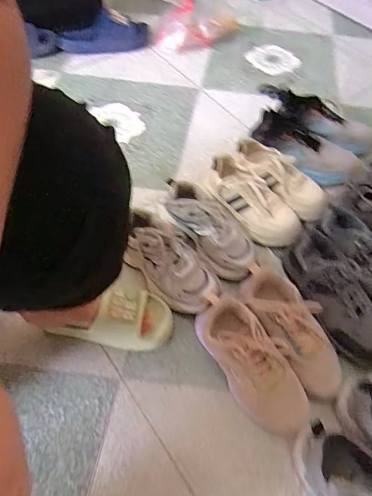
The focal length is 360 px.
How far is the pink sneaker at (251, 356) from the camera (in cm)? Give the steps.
Edges: (208, 305), (297, 432)
Real span parallel to the image plane ≈ 25.5 cm
Span in the image = √((297 − 208)² + (432 − 305)²) = 155 px
Distance = focal length × real span ÷ span in the image = 360 × 25.5 ÷ 155 = 59.2 cm
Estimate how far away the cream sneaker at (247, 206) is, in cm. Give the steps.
Edges: (212, 159), (294, 241)
Real span parallel to the image plane ≈ 24.5 cm
Span in the image = √((294 − 212)² + (241 − 159)²) = 116 px
Distance = focal length × real span ÷ span in the image = 360 × 24.5 ÷ 116 = 76.0 cm
